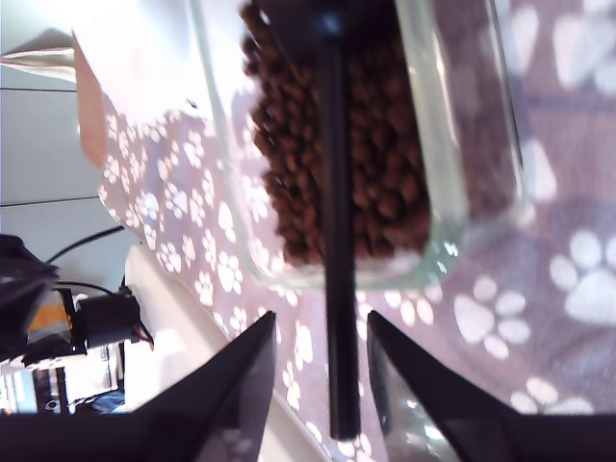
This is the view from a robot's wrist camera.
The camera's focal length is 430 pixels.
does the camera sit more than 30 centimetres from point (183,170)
Yes

